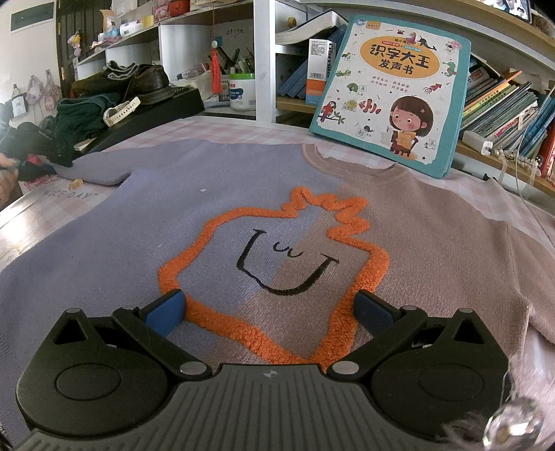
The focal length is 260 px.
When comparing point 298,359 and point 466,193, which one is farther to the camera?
point 466,193

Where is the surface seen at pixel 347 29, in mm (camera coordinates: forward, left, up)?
(372, -153, 390)

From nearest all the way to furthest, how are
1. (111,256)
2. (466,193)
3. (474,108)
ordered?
(111,256)
(466,193)
(474,108)

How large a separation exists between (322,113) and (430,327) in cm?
41.6

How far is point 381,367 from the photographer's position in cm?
5.3

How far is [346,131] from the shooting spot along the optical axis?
38.9 centimetres

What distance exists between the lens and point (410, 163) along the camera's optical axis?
33.7cm

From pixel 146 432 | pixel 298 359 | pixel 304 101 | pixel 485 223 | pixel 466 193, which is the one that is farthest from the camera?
pixel 304 101

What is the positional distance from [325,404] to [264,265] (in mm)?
132

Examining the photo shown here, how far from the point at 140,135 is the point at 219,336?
499 mm

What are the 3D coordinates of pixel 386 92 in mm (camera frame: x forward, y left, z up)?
(348, -194, 226)

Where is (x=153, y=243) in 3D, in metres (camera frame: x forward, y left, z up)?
(0.190, 0.090, -0.009)

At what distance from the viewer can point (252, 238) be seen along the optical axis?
196mm

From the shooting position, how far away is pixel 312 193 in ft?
0.824

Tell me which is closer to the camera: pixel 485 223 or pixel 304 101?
pixel 485 223

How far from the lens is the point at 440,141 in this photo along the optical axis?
1.014 ft

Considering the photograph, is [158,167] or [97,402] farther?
[158,167]

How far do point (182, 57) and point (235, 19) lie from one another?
223 millimetres

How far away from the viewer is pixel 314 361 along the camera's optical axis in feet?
0.388

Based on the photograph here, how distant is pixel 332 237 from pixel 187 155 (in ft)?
0.754

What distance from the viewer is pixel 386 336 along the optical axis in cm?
6.8

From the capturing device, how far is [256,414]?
4.2 centimetres

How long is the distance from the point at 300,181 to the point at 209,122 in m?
0.353
